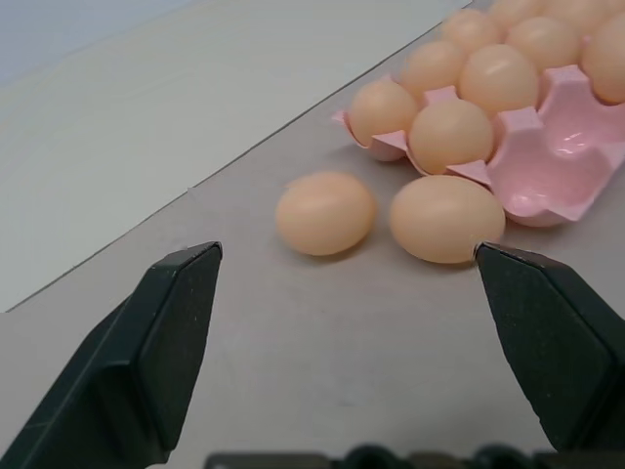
> Let me know the depth of the surface at x=108, y=244. Measure in cm. Format: JSON
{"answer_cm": 23.0}
> Would you say the surface at x=526, y=53 lies more than 10 cm from where the camera is? Format: JSON
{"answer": true}
> the depth at the surface at x=379, y=29? Measure in cm. Format: JSON
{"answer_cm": 38.0}
> which one is more distant the surface at x=280, y=362 or the surface at x=594, y=412
Format: JSON
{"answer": "surface at x=280, y=362"}
> How far back from the lens is the surface at x=535, y=126? Measure in cm. Format: JSON
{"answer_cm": 18.4}
> Measure the surface at x=526, y=53 to the surface at x=280, y=362, straight line. Measure in cm. Format: JSON
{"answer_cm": 21.2}
